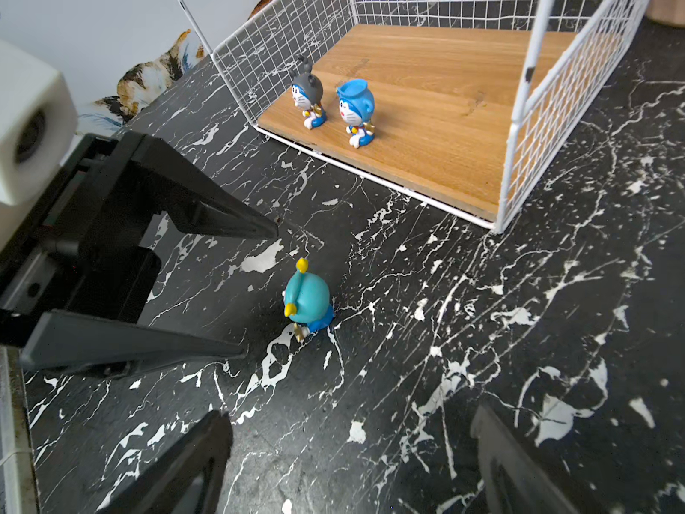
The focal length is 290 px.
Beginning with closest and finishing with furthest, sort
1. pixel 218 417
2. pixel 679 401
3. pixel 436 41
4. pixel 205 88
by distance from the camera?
pixel 218 417
pixel 679 401
pixel 436 41
pixel 205 88

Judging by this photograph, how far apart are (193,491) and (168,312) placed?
211mm

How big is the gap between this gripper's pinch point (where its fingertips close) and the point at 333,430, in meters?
0.082

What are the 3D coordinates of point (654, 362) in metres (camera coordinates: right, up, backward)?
(0.149, -0.047, -0.131)

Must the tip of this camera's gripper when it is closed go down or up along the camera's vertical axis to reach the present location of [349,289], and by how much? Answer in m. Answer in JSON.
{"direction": "up", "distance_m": 0.030}

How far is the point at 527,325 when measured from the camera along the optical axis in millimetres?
156

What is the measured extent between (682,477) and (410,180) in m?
0.196

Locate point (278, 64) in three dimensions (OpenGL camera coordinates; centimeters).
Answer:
(-9.3, 26.4, -43.0)

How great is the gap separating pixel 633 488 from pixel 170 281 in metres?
0.332

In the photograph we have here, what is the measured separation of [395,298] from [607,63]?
23.2cm

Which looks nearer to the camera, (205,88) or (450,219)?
(450,219)

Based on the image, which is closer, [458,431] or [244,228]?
[458,431]

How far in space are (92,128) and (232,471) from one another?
64.3cm

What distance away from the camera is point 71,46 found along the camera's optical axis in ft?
1.620

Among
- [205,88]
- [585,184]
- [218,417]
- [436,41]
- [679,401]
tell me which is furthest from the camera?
[205,88]

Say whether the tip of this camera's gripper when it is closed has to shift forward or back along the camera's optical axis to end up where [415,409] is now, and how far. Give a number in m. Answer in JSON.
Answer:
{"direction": "forward", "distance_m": 0.061}

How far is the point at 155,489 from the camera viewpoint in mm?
62

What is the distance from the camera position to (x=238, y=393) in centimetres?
19.5

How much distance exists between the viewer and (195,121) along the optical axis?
428 millimetres

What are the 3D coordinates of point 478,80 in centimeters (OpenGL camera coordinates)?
(12.1, 14.6, -25.1)

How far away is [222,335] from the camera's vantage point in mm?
223

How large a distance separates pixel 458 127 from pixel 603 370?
0.182 m

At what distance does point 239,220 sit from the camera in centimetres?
17.0

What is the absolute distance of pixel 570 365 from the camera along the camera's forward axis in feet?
0.463

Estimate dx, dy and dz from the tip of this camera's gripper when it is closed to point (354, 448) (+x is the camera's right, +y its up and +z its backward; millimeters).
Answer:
(3, -46, -62)

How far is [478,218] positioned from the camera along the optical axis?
198 millimetres

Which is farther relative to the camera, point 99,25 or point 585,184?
point 99,25
